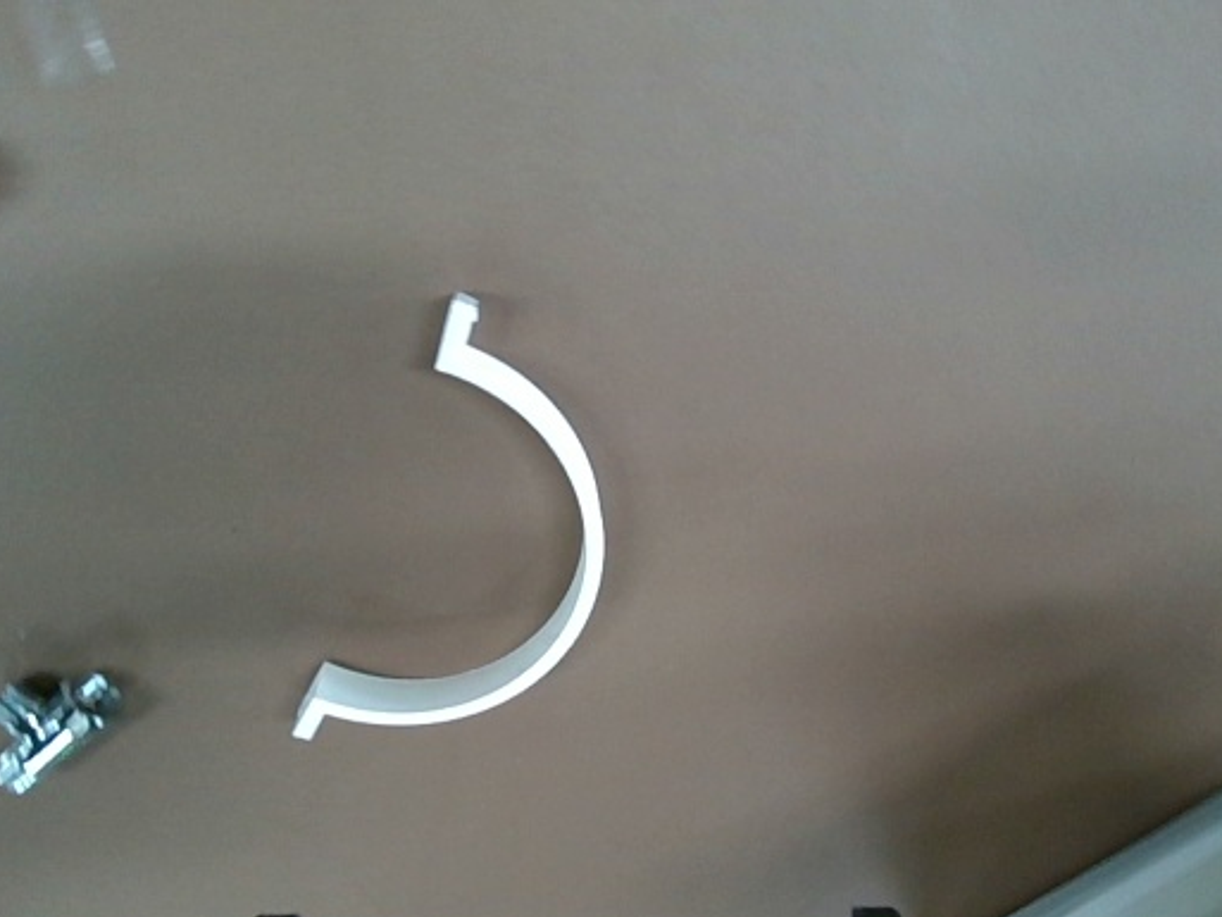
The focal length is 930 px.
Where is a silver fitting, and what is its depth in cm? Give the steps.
Pixel: (48, 713)
Edge pixels: (16, 685), (71, 753)
Size in the image = sqrt((71 - 16)**2 + (753 - 685)**2) = 87 px
Real size ~ 3.5 cm
Distance = focal length * real size / size in the image = 930 * 3.5 / 87 = 37.4 cm
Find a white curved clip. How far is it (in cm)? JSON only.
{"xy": [356, 696], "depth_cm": 38.8}
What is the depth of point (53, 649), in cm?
37.7
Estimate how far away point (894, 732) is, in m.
0.44
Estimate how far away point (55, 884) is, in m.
0.42
